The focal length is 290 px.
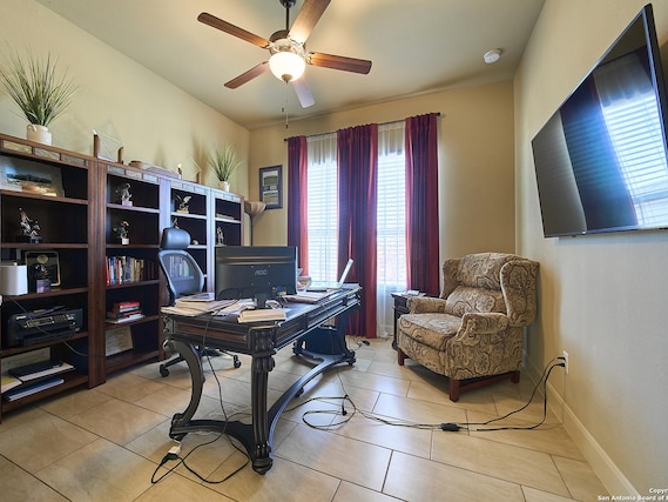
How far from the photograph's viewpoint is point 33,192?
1.90m

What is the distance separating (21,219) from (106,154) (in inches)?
34.0

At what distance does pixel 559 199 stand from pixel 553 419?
4.64 feet

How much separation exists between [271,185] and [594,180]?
365 cm

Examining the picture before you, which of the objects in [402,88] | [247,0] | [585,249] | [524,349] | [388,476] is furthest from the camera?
[402,88]

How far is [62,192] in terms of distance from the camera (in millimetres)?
2242

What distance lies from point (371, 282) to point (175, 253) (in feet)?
7.17

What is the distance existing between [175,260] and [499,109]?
3748mm

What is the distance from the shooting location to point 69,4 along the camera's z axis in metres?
2.11

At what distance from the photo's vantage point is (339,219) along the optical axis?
3.71 metres

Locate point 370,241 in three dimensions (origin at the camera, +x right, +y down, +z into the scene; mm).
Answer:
(439, -115, 3570)

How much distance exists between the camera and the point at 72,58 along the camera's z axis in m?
2.32

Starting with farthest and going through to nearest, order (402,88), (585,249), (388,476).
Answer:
(402,88) > (585,249) > (388,476)

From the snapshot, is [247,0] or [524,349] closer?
[247,0]

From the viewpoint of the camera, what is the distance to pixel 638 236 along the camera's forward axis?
1234 millimetres

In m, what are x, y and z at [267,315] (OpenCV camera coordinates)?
(-0.34, 0.33, 1.44)

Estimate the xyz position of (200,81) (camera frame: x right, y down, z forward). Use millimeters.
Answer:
(-1512, -1898, 3161)

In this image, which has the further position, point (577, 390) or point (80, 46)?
point (80, 46)

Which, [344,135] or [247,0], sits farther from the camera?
[344,135]

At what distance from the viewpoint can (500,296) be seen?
2461 millimetres

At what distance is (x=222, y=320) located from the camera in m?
1.42

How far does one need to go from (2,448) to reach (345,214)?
331 centimetres

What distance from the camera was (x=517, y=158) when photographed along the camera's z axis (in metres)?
3.10
